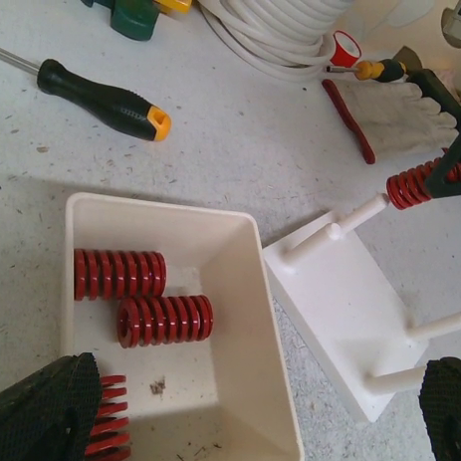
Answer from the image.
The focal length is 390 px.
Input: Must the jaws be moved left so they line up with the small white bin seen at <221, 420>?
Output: yes
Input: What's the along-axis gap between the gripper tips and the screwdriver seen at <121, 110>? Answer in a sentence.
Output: The along-axis distance from the fingertips to the screwdriver seen at <121, 110> works out to 230 mm.
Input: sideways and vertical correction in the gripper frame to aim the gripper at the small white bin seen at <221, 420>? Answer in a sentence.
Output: To line the gripper up with the small white bin seen at <221, 420> in its own frame, it should move 28 mm to the left and 136 mm down.
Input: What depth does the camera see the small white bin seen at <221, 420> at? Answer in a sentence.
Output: The depth of the small white bin seen at <221, 420> is 246 mm.
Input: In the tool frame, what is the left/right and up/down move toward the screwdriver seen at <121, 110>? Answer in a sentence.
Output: The alignment correction needed for the screwdriver seen at <121, 110> in gripper coordinates is 108 mm to the left and 37 mm up.
